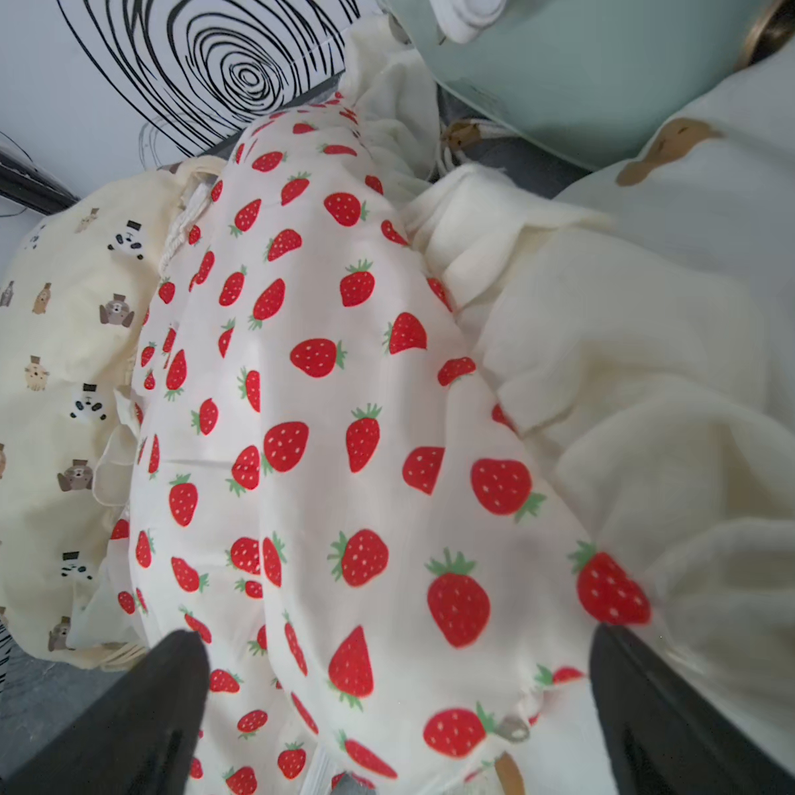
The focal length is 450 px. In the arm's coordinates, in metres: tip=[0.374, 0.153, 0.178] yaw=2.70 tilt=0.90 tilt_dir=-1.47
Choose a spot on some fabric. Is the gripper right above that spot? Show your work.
Fabric: at (37, 415)
Spot straight below the gripper: (449, 631)
Offset right in the image ≈ -0.423 m
Offset up in the image ≈ 0.112 m
Image right, in the arm's axes = (cos(yaw), sin(yaw)) = (cos(2.70), sin(2.70)) = (-0.904, 0.427)
Image up, in the arm's axes = (-sin(yaw), cos(yaw)) = (-0.427, -0.904)
Move = offset right × image right + offset up × image up = -0.423 × (-0.904, 0.427) + 0.112 × (-0.427, -0.904) = (0.335, -0.282) m
Target = tip + move = (0.374, 0.153) + (0.335, -0.282) = (0.709, -0.129) m
Distance to move = √(0.335² + (-0.282)²) = 0.438 m
Lined up (within 0.02 m)? 0.438 ≥ 0.02, so no
